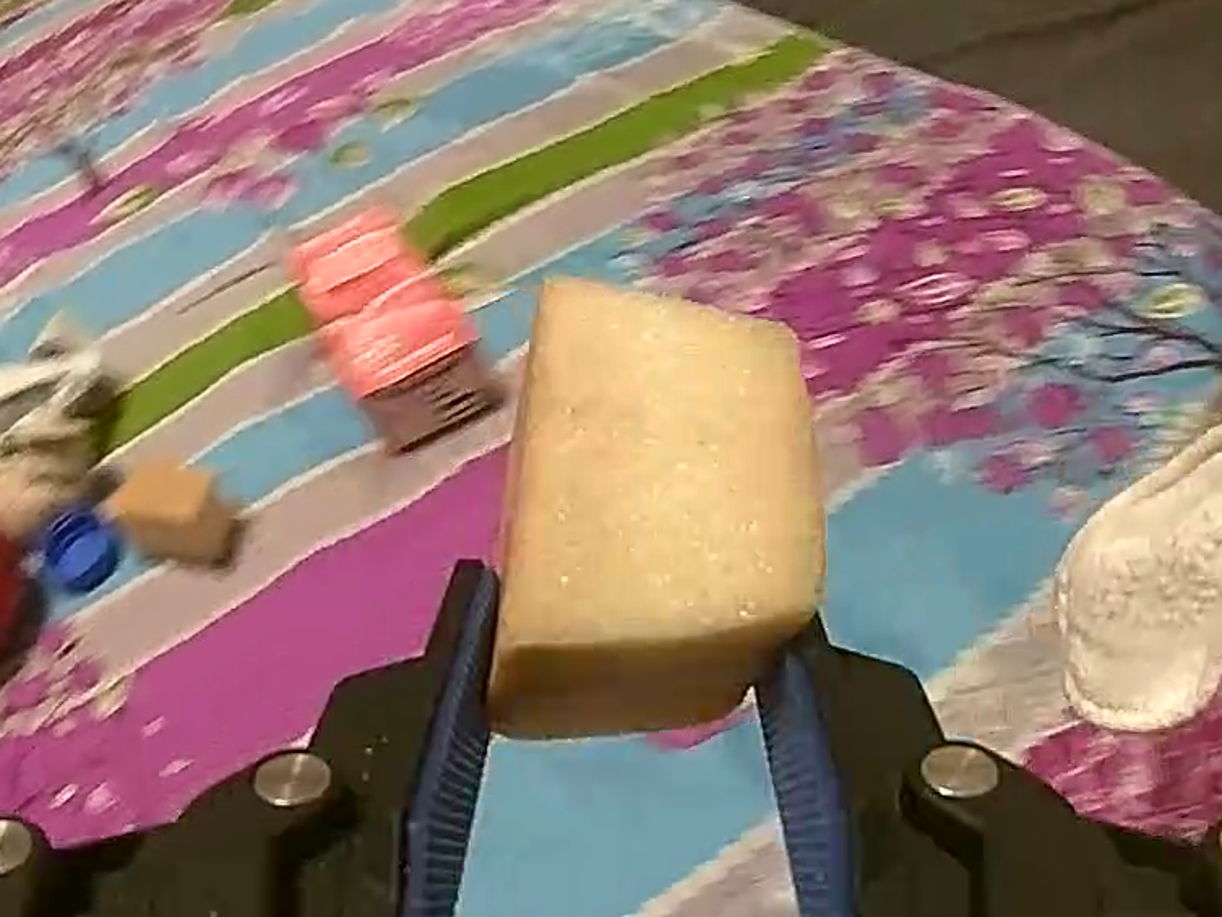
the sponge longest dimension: 4.9 cm.
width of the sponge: 3.3 cm.
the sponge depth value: 10.0 cm.
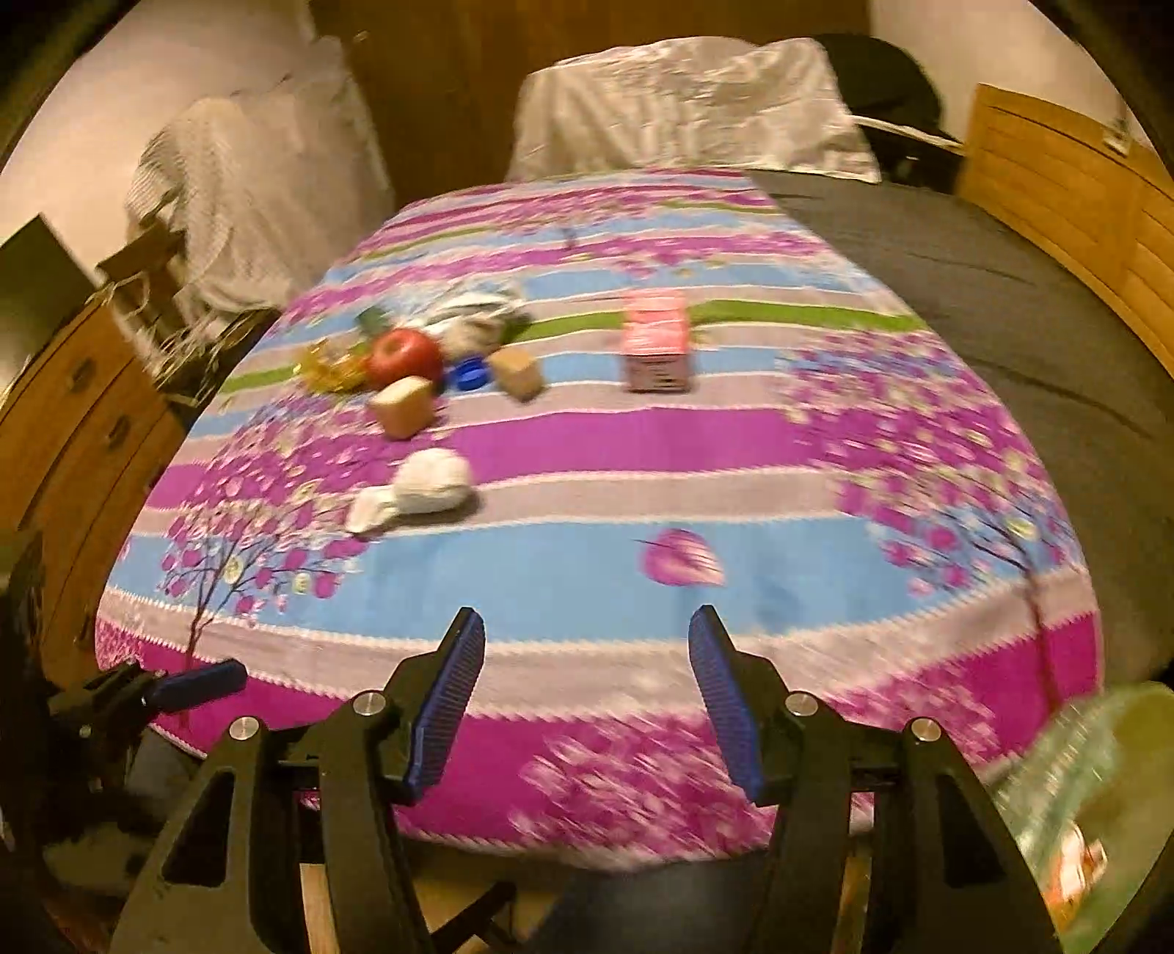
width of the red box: 5.8 cm.
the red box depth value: 35.8 cm.
